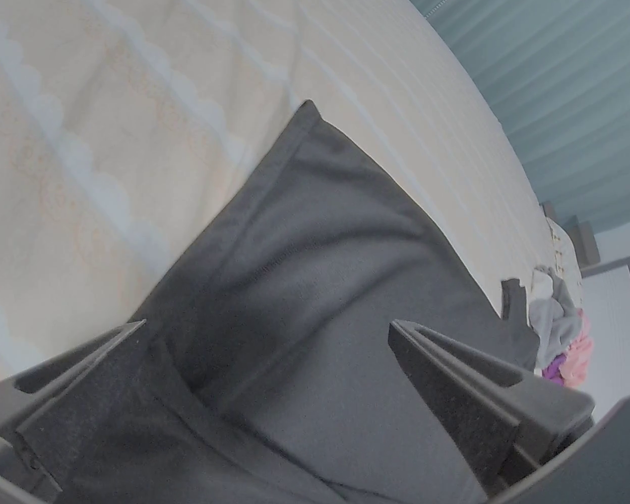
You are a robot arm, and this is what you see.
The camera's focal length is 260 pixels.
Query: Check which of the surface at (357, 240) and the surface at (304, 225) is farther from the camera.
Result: The surface at (357, 240)
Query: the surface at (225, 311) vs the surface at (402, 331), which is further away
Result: The surface at (225, 311)
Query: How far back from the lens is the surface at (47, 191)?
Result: 7.6 cm
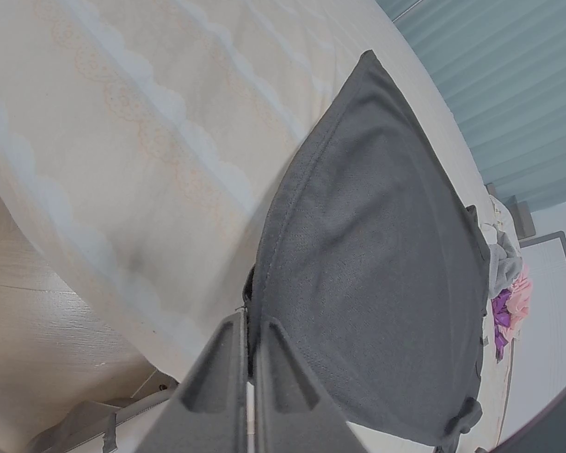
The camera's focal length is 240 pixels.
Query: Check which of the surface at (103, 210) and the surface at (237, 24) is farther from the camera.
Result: The surface at (237, 24)
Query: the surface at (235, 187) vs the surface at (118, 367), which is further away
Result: The surface at (118, 367)
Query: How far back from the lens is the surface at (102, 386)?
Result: 34.3 cm
